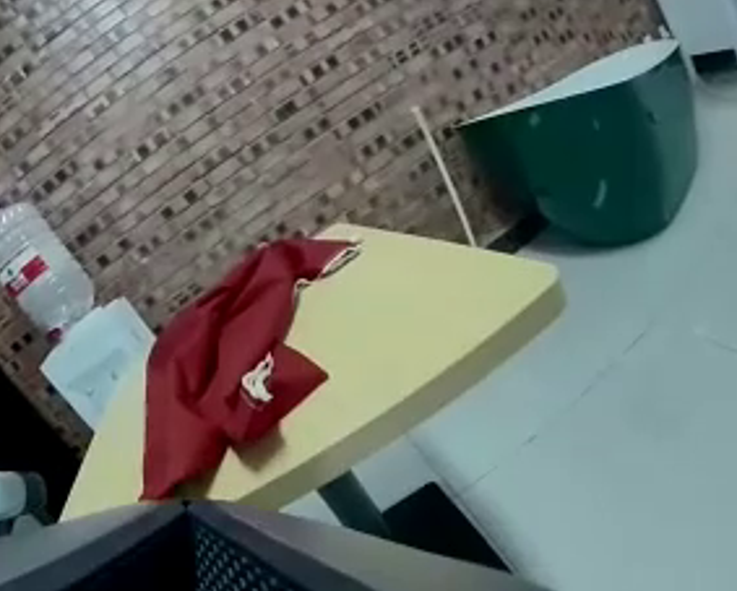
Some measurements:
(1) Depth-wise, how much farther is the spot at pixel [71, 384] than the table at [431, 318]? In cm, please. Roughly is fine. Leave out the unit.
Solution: 54
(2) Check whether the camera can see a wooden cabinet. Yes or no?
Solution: no
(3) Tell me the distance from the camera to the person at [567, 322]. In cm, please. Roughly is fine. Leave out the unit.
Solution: not found
